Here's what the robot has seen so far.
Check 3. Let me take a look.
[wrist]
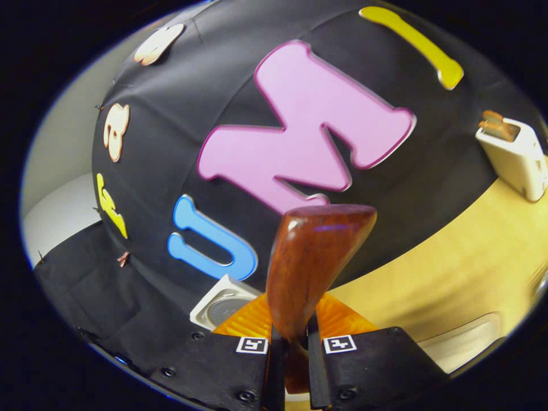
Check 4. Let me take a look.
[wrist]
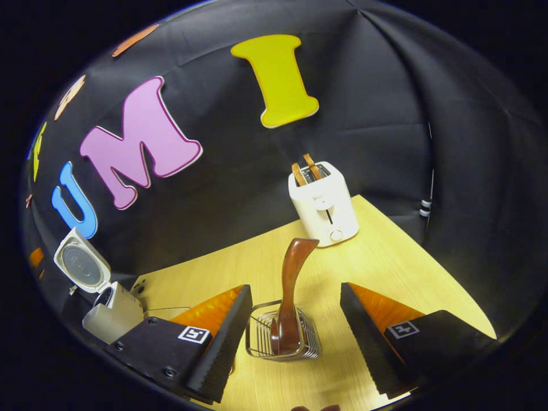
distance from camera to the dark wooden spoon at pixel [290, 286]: 0.181 m
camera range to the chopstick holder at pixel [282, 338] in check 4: 0.151 m
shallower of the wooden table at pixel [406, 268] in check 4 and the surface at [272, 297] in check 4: the wooden table at pixel [406, 268] in check 4
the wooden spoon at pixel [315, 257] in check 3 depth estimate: 0.062 m
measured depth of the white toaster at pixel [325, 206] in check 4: 0.353 m
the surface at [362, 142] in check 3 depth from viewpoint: 0.273 m
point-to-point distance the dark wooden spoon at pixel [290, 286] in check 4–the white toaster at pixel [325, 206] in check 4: 0.215 m
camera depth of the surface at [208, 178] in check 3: 0.370 m
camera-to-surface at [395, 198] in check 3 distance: 0.332 m
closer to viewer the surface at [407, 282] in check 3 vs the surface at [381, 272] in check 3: the surface at [407, 282] in check 3
